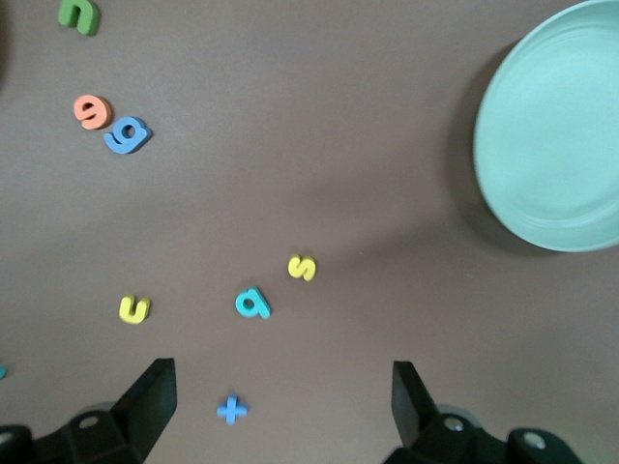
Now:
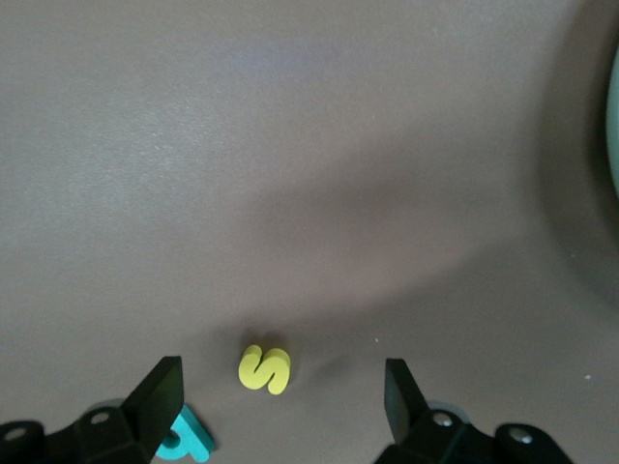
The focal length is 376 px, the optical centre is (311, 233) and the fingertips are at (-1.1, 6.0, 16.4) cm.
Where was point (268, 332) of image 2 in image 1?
[304, 247]
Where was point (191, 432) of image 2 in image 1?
[260, 300]
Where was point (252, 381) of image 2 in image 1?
[295, 272]
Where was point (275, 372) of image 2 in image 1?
[307, 267]
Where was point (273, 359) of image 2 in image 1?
[307, 261]
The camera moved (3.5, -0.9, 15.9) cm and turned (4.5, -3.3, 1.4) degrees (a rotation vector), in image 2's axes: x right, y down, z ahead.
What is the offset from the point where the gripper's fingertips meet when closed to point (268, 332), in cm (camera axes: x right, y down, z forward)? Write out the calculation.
Match in image 1: (304, 247)
Lens distortion: small
With the camera's turn undone = (304, 247) rotated by (-4.5, 3.3, -1.4) degrees = (326, 277)
Shift in x = 326 - 268 = 58 px
Pixels from centre = 326 - 311 = 15 px
Depth = (focal length * move right - pixels from centre * move ahead) / shift = (376 * 3.5 - 15 * 15.9) / 58 = (1316 - 238.5) / 58 = 1077.5 / 58 = 18.6 cm
Right of the camera = (x - centre x) * depth / focal length = (268 - 311) * 18.6 / 376 = -2.1 cm
Down from the camera = (y - centre y) * depth / focal length = (332 - 233) * 18.6 / 376 = 4.9 cm
From the fingertips = (right, down, depth) - fingertips = (-2.1, 4.9, 18.6) - (-1.1, 6.0, 16.4) = (-1.0, -1.1, 2.2) cm
Would the fingertips close on that exact spot? no
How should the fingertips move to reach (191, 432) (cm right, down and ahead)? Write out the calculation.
Match in image 1: (260, 300)
Lens distortion: small
With the camera's turn undone = (260, 300) rotated by (-4.5, 3.3, -1.4) degrees = (283, 331)
Shift in y = 331 - 432 = -101 px
Pixels from centre = 331 - 233 = 98 px
Depth = (focal length * move down - pixels from centre * move ahead) / shift = (376 * (-0.9) - 98 * 15.9) / (-101) = (-338.4 - 1558.2) / (-101) = -1896.6 / (-101) = 18.8 cm
Right of the camera: about -6.1 cm
Down from the camera: about 10.1 cm
From the fingertips = (right, down, depth) - fingertips = (-6.1, 10.1, 18.8) - (-1.1, 6.0, 16.4) = (-5.0, 4.1, 2.4) cm
Would the fingertips close on that exact spot? no
